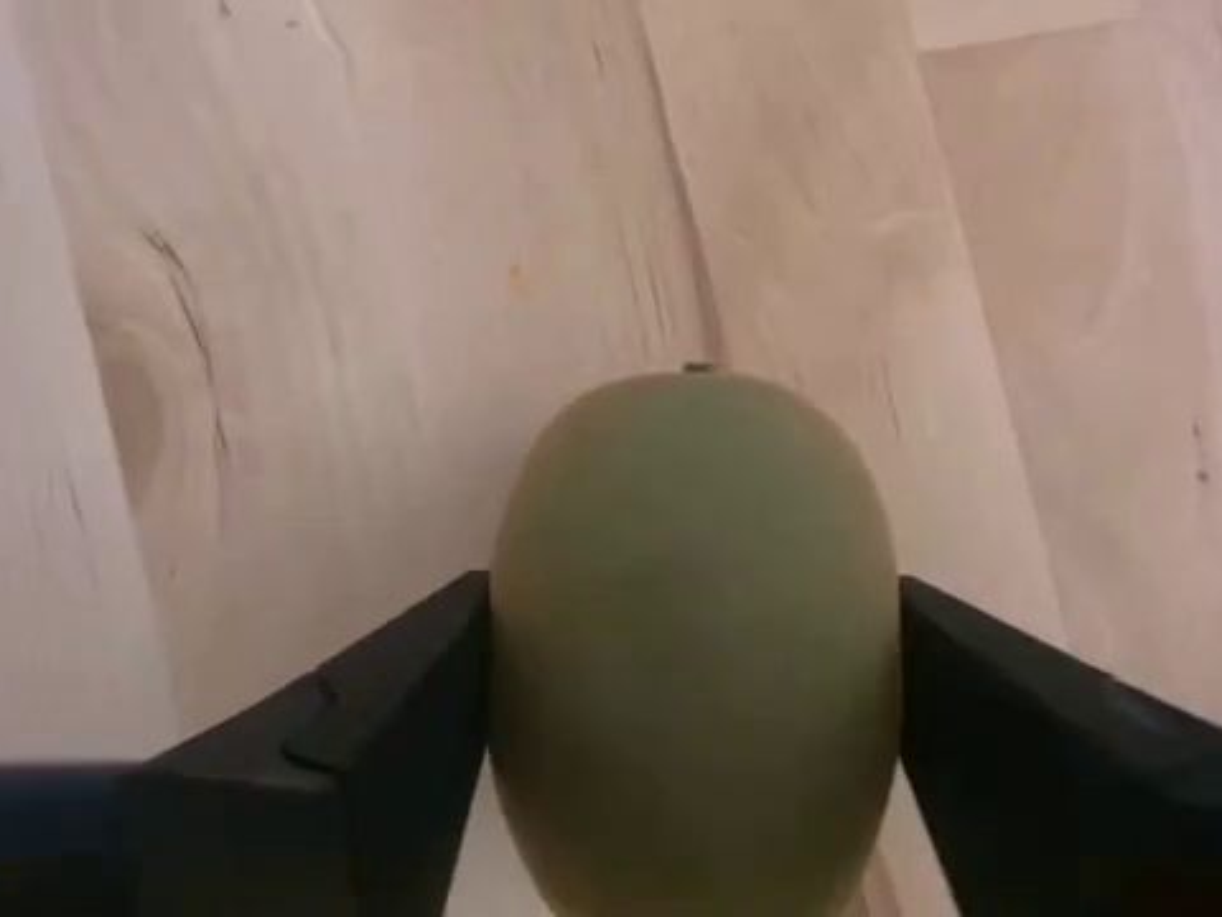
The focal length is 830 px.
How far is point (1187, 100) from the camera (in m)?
0.147
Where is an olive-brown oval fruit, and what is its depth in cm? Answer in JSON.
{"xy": [696, 571], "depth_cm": 8.2}
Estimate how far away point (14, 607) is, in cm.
11.5
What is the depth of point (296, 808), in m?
0.053
